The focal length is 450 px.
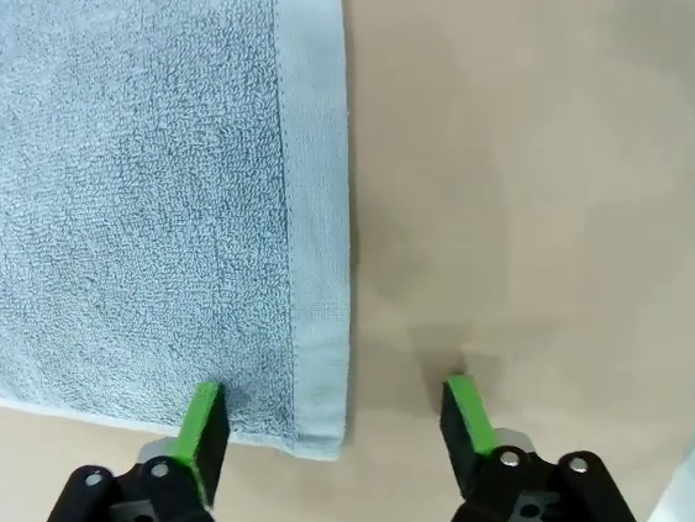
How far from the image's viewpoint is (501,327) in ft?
0.457

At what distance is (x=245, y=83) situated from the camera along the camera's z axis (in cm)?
11.8

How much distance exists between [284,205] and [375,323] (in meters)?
0.047

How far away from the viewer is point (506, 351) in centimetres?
14.2

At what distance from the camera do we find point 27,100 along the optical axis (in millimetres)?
120

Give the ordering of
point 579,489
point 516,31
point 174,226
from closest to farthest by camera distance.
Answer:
1. point 579,489
2. point 516,31
3. point 174,226

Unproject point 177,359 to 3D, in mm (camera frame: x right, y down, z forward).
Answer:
(-61, 35, 150)

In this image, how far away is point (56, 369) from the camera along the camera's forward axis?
6.20 inches

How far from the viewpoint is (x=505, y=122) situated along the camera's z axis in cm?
11.8

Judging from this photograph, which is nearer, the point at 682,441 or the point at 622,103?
the point at 622,103

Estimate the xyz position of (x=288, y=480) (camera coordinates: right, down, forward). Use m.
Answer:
(-0.024, 0.090, 0.168)

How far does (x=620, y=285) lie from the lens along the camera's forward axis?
132 millimetres

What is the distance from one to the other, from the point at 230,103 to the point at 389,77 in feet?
0.148

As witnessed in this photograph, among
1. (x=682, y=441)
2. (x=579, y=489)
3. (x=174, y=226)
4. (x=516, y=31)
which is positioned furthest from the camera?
(x=682, y=441)

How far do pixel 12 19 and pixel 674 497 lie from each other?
584 mm

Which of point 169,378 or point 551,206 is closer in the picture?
point 551,206

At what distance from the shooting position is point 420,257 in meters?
0.133

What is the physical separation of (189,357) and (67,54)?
0.370 feet

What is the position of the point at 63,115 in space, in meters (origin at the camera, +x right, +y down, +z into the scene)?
(-0.093, -0.049, 0.122)

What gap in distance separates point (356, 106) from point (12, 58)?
123mm

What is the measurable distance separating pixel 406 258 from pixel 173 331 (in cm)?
8.3

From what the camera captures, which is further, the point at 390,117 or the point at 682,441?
the point at 682,441

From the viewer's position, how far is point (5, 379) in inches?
6.41
